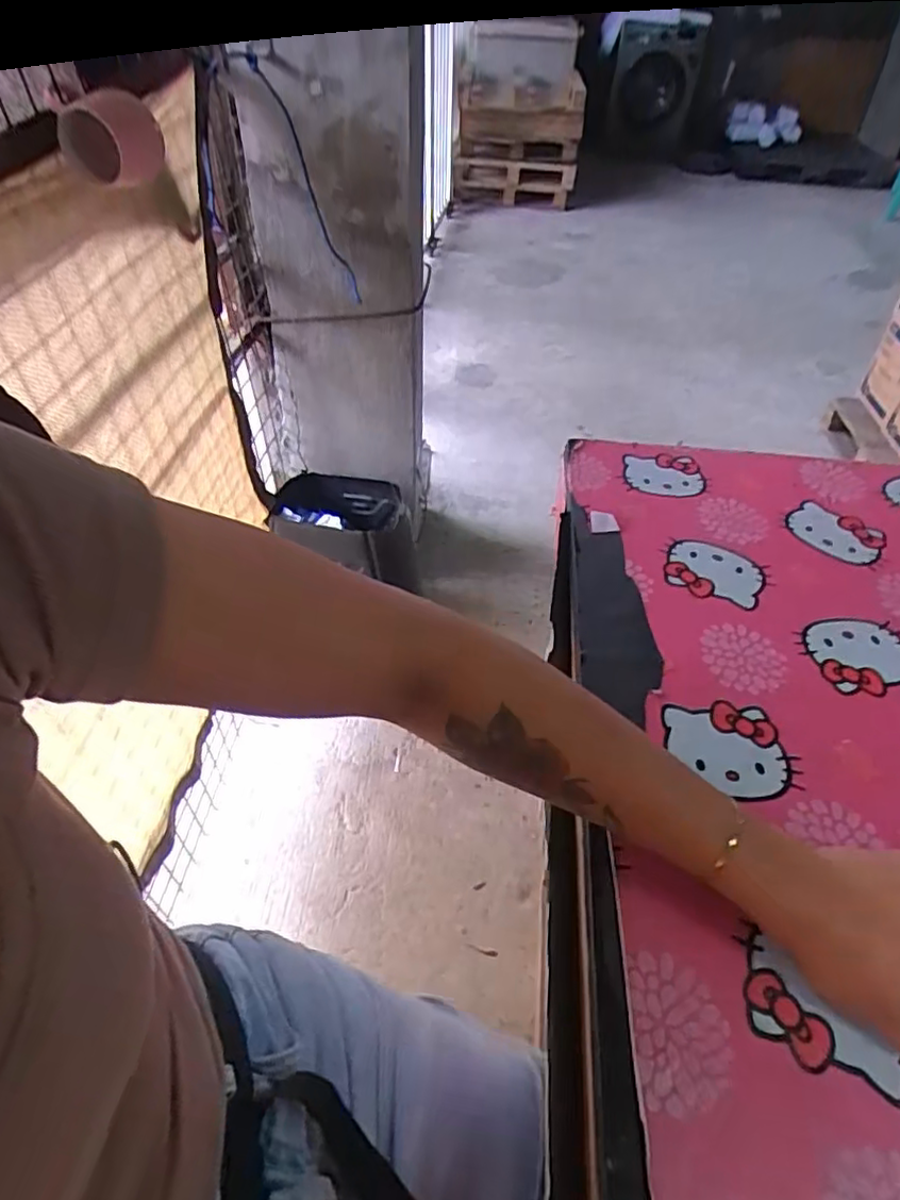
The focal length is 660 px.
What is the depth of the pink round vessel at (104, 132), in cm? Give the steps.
Edges: (57, 136), (163, 136)
Real size ≈ 12.1 cm
Apparent size = 163 - 57 = 106 px
Depth = focal length · real size / apparent size = 660 · 12.1 / 106 = 75.3 cm
